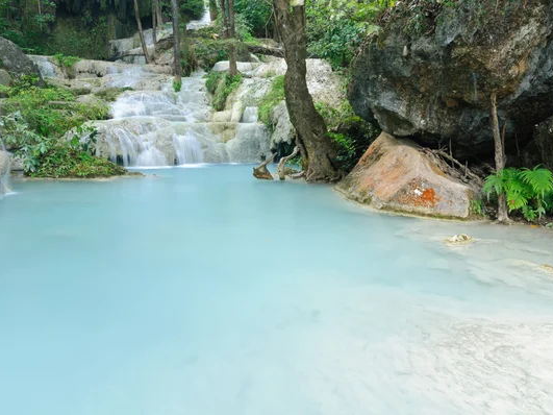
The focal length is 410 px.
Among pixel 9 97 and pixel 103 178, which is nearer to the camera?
pixel 103 178

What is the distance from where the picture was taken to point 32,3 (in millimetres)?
27506

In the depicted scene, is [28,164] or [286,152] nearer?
[28,164]

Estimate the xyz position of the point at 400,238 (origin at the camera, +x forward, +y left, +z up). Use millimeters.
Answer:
(4631, -1399, -346)

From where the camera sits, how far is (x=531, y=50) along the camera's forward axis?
16.6 ft

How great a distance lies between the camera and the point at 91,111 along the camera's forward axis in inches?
535

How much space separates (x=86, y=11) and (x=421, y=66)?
101 feet

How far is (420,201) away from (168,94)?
605 inches

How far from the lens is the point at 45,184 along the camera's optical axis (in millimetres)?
9054

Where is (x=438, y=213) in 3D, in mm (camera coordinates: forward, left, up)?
(5442, -2155, -75)

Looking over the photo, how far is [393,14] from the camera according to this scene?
6.41m

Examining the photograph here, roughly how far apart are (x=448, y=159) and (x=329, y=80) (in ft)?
25.8

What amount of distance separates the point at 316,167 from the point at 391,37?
3278 millimetres

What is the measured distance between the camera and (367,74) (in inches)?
283

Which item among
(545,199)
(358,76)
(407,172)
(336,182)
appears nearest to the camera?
(545,199)

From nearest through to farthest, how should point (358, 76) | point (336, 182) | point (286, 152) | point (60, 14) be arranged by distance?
point (358, 76)
point (336, 182)
point (286, 152)
point (60, 14)

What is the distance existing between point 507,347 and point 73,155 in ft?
34.1

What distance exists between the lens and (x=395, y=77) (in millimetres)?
6688

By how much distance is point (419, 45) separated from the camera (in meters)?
5.98

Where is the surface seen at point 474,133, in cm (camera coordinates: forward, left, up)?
(626, -302, 112)

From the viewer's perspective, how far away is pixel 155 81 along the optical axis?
20602mm

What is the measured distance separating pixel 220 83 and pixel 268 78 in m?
2.39

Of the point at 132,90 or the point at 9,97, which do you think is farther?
the point at 132,90
